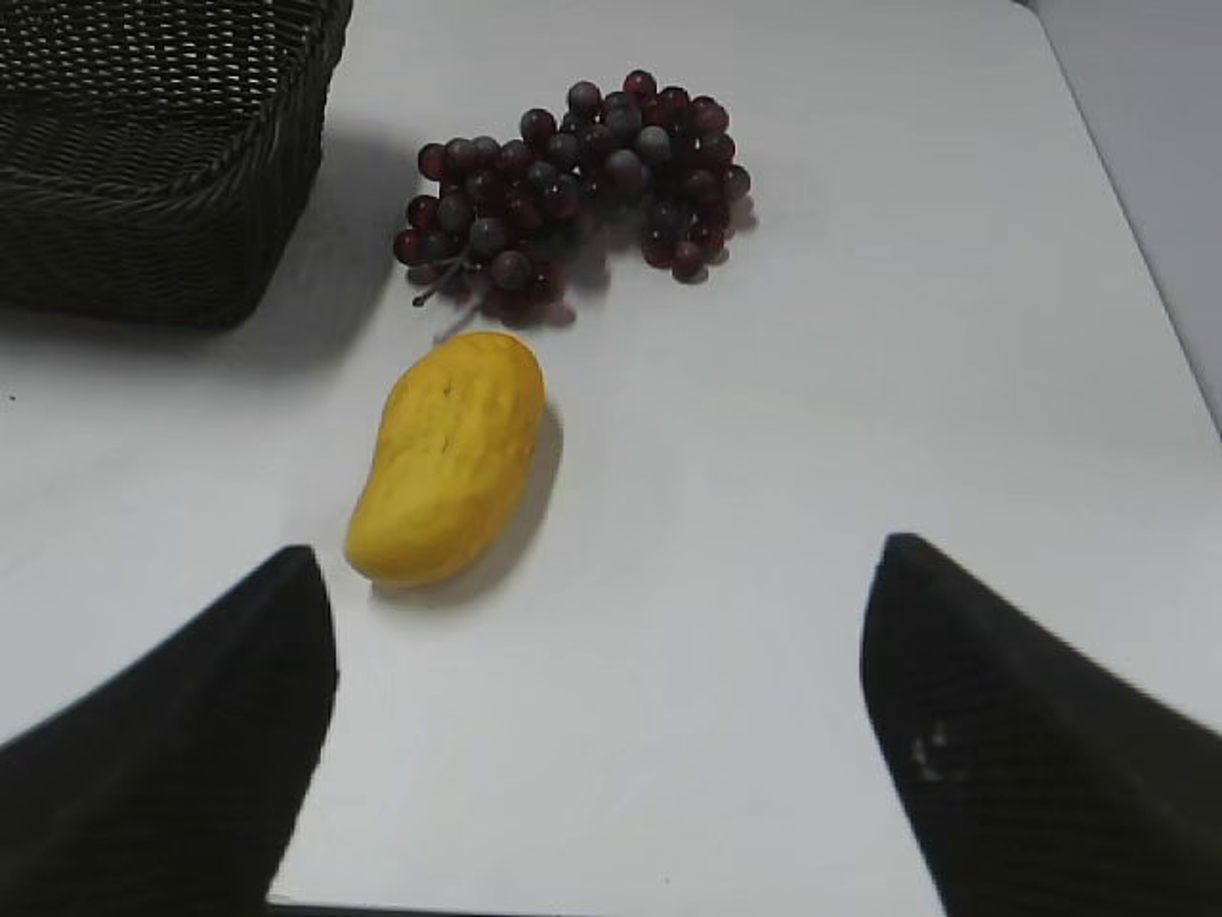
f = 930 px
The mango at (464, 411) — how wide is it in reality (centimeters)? It measures about 5.9 centimeters.
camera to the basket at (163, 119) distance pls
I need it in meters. 0.510 meters or so.
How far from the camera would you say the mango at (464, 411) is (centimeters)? The camera is 36.0 centimeters from the mango at (464, 411).
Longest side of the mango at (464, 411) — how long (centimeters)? Roughly 10.9 centimeters at its longest.
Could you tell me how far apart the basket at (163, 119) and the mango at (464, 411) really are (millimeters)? Looks like 288 millimeters.
